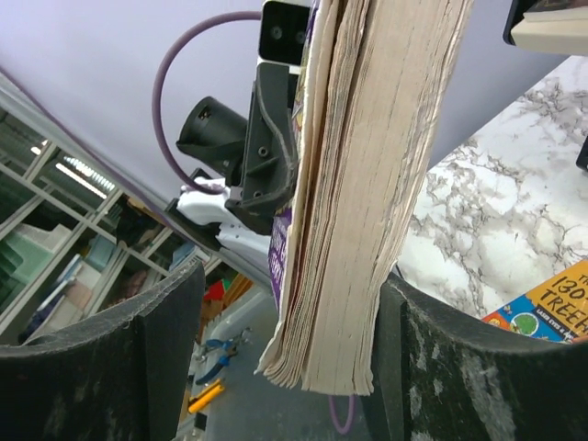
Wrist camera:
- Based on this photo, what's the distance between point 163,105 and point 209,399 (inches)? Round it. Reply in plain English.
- The real-world distance between point 163,105 and point 209,399 is approximately 24 inches.
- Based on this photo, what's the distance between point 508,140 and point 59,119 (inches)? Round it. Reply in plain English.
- The real-world distance between point 508,140 and point 59,119 is approximately 31 inches.
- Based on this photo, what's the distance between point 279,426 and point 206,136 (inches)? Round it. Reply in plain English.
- The real-world distance between point 279,426 and point 206,136 is approximately 19 inches.
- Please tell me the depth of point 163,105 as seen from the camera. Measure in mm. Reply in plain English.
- In this image, the depth of point 163,105 is roughly 655 millimetres.
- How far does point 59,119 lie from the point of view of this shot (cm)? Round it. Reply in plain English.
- The camera sees point 59,119 at a depth of 65 centimetres.
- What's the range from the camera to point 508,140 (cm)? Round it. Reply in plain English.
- The range from the camera to point 508,140 is 60 centimetres.
